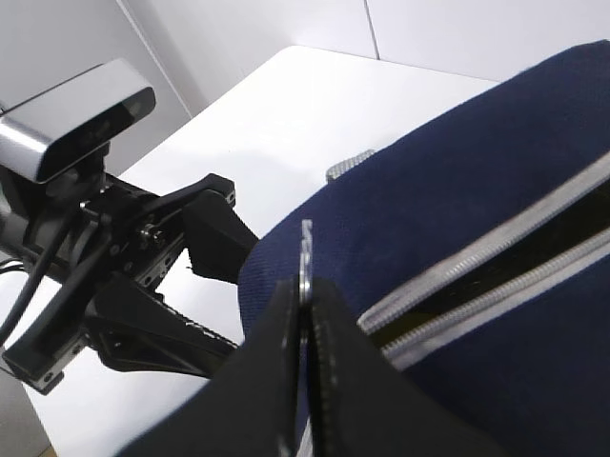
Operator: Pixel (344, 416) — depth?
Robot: about 6.4 cm
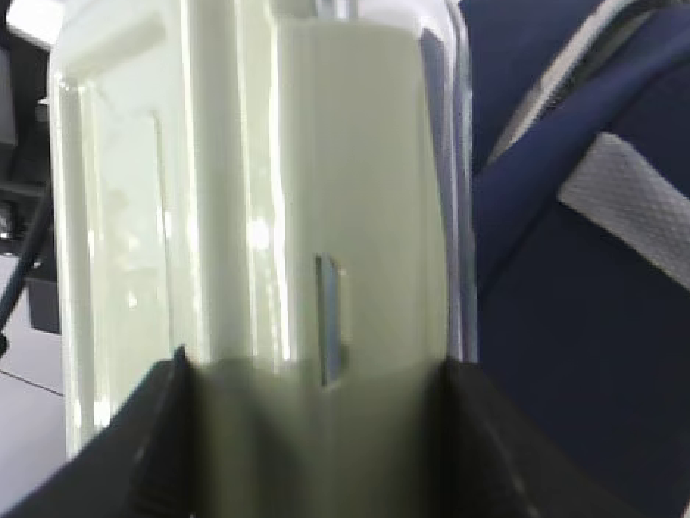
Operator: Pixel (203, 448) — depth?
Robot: about 10.5 cm
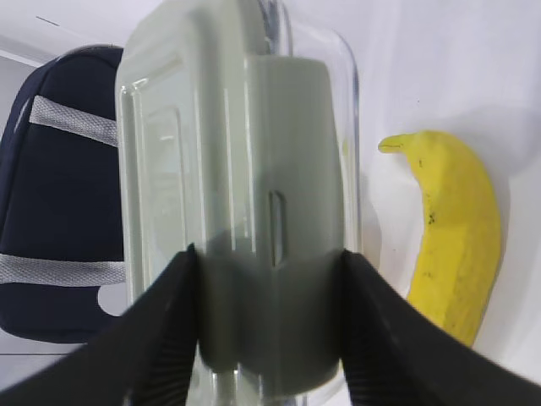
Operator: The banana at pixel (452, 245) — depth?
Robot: about 21.5 cm
